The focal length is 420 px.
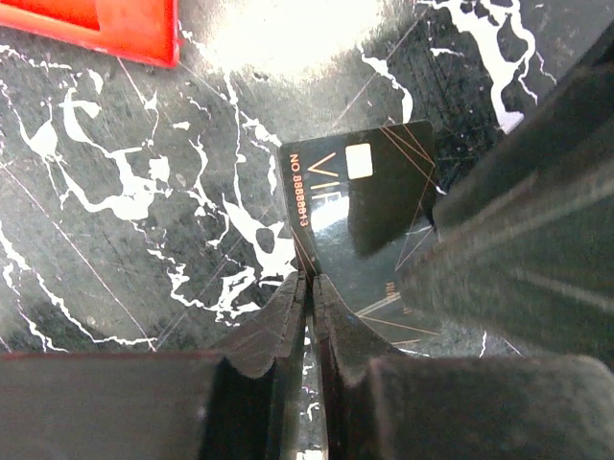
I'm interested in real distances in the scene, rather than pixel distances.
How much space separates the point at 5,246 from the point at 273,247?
0.086m

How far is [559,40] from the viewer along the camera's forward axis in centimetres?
14.0

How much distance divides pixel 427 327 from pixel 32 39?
16.4cm

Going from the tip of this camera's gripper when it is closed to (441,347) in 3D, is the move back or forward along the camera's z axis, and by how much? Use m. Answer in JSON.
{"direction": "forward", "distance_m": 0.020}

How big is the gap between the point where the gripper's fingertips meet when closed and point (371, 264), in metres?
0.025

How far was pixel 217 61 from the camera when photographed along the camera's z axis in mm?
126

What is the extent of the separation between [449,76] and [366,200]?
0.050 m

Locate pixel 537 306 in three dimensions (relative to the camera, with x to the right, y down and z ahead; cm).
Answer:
(5.5, 1.8, 9.6)

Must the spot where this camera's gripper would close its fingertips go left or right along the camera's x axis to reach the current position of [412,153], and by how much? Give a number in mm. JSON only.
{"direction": "right", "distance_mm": 36}

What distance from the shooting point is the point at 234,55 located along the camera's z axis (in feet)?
0.415

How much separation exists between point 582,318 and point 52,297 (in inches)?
6.14

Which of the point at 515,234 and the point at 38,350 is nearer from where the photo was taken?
the point at 515,234

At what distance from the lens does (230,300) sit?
0.490 ft

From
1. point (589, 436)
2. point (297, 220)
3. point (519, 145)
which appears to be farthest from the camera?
point (297, 220)

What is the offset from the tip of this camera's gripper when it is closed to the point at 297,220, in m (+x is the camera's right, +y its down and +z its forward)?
(-0.003, -0.022, -0.005)

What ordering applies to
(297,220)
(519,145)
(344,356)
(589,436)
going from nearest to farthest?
(589,436)
(344,356)
(519,145)
(297,220)

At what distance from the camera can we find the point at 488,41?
0.448ft

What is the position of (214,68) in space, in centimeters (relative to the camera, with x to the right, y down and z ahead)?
(-2.8, -4.9, 12.7)

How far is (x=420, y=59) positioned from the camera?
13.5 centimetres

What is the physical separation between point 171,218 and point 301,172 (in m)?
0.046

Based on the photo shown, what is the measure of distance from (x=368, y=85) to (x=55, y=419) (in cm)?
12.7

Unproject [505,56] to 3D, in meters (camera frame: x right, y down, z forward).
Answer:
(0.067, -0.059, 0.139)

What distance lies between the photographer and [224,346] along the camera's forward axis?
0.083 meters

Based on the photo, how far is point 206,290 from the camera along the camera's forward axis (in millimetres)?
147

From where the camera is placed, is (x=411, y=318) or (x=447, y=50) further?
(x=411, y=318)

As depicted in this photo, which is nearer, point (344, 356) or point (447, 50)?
point (344, 356)

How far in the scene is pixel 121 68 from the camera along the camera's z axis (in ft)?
0.404
